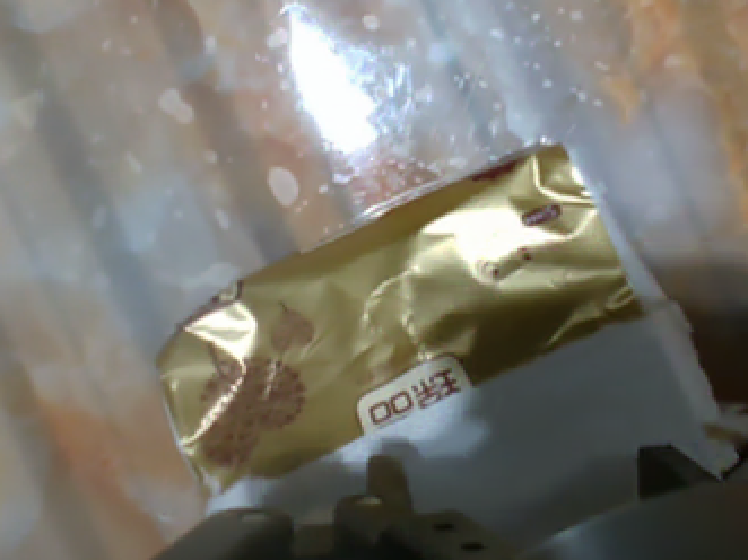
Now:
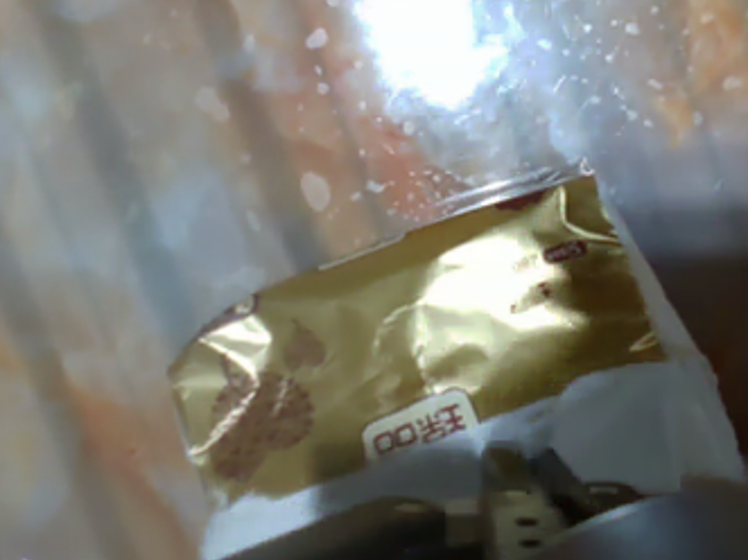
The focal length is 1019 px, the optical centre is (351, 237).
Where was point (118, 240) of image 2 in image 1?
[85, 247]
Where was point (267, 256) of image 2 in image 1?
[238, 252]
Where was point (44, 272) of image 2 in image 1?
[8, 285]
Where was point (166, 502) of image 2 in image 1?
[144, 512]
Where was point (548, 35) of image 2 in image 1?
[499, 24]
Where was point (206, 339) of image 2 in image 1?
[192, 329]
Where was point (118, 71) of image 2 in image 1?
[78, 78]
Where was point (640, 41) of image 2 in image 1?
[585, 27]
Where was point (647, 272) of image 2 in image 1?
[617, 231]
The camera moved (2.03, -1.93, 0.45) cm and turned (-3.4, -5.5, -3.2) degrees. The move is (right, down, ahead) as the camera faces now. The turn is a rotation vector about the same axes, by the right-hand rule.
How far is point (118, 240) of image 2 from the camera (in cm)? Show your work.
In image 1: (85, 247)
Lens distortion: small
Corrected for the turn = (85, 247) rotated by (3.4, 5.5, 3.2) degrees = (188, 175)
Shift in x = 188 − 118 = 70 px
Pixels from centre = 188 − 351 = -163 px
Depth = (focal length × move right − pixels from centre × move ahead) ÷ shift = (1019 × 2.03 − (-163) × 0.45) ÷ 70 = (2068.57 − (-73.35)) ÷ 70 = 2141.92 ÷ 70 = 30.6 cm
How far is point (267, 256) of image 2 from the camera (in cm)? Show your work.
In image 1: (238, 252)
Lens distortion: small
Corrected for the turn = (238, 252) rotated by (3.4, 5.5, 3.2) degrees = (337, 188)
Shift in x = 337 − 267 = 70 px
Pixels from centre = 337 − 351 = -14 px
Depth = (focal length × move right − pixels from centre × move ahead) ÷ shift = (1019 × 2.03 − (-14) × 0.45) ÷ 70 = (2068.57 − (-6.3)) ÷ 70 = 2074.87 ÷ 70 = 29.6 cm
